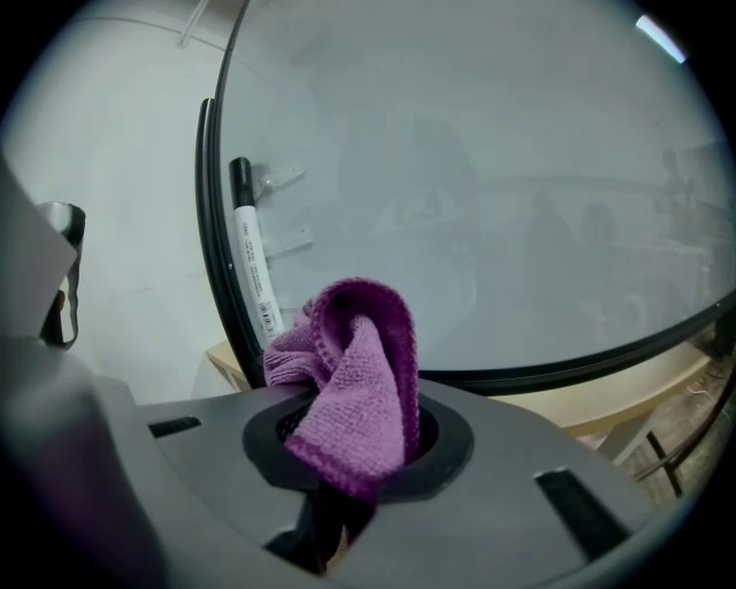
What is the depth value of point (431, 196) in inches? 9.0 inches
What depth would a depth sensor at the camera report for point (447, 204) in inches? 8.8 inches
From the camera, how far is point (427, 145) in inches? 8.3 inches
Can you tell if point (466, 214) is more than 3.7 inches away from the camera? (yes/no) yes
